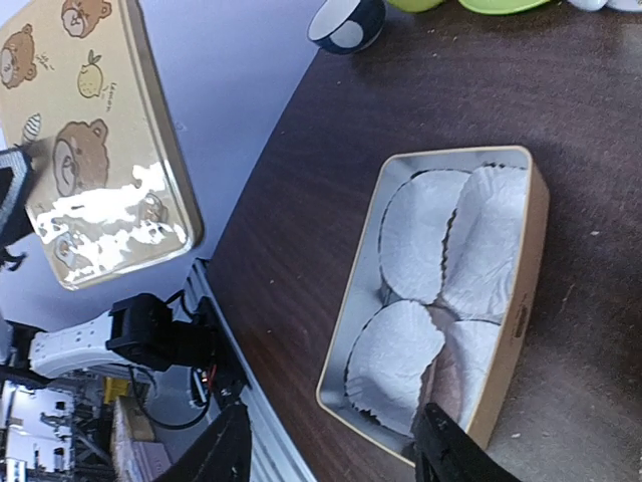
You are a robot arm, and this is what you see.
> What's the range from the camera to point (335, 428)?
Options: 60.3cm | 39.9cm | 91.1cm | 26.4cm
26.4cm
> How much further away from here is point (531, 100) than point (186, 238)?
Options: 5.0cm | 3.1cm
5.0cm
> Between point (423, 344) and point (262, 286), which is nearer the lens?
Options: point (262, 286) | point (423, 344)
point (423, 344)
> Point (368, 75): less than 90cm from camera?
Options: Yes | No
Yes
> Estimate the distance that separates point (262, 286) and point (423, 344).
Options: 41.9cm | 24.2cm
24.2cm
